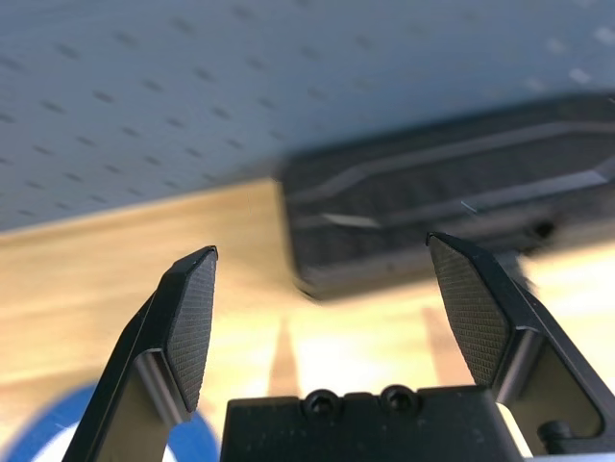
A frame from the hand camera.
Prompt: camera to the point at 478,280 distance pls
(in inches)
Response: 3.9

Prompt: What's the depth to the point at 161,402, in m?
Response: 0.080

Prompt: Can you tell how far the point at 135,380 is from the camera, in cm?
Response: 7.2

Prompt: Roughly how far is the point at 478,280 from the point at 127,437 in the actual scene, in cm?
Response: 8.7

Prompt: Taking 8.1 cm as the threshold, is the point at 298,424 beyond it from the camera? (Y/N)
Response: N.

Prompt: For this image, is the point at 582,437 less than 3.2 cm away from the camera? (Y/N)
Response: N.

